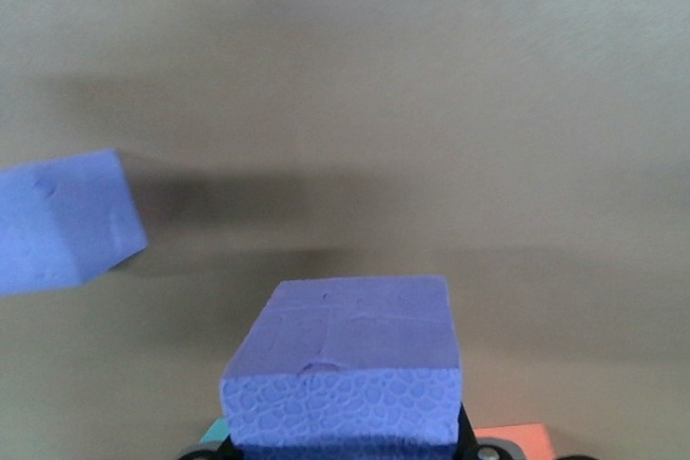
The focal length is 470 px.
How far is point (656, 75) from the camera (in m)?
0.235
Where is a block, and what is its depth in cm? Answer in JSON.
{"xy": [70, 225], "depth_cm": 23.2}
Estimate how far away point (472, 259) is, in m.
0.274
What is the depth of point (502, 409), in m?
0.302
